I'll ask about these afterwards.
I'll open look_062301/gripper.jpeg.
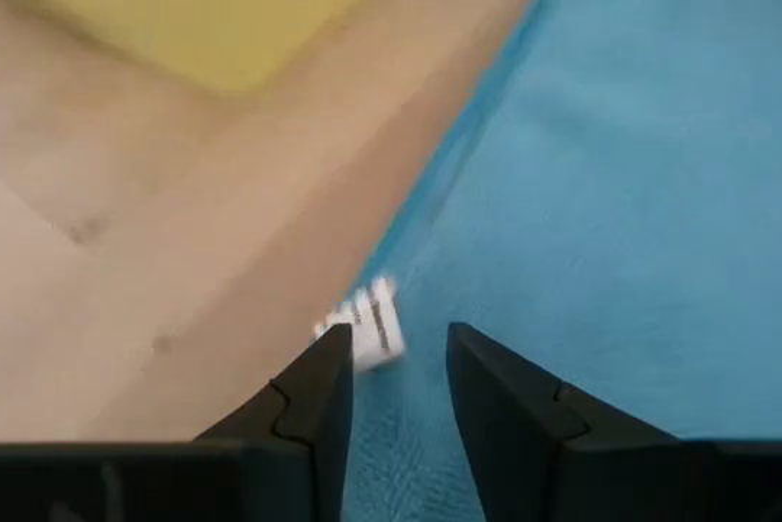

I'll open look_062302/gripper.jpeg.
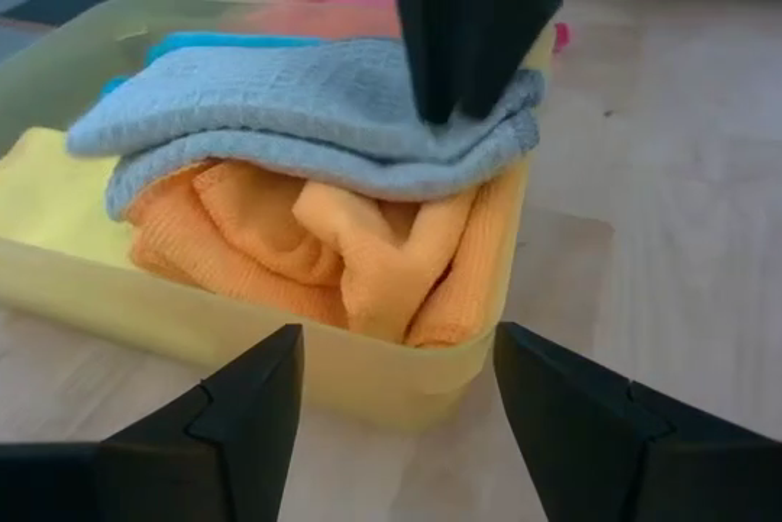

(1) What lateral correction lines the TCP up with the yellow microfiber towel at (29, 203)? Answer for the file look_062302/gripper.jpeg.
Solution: 17.4 cm left
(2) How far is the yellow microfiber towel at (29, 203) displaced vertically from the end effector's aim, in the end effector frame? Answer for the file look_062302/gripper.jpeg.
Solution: 0.6 cm up
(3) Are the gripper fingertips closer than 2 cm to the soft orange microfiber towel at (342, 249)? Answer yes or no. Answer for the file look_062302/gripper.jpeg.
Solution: no
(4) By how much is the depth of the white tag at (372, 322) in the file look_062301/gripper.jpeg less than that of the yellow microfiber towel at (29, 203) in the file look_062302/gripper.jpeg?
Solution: 9.8 cm
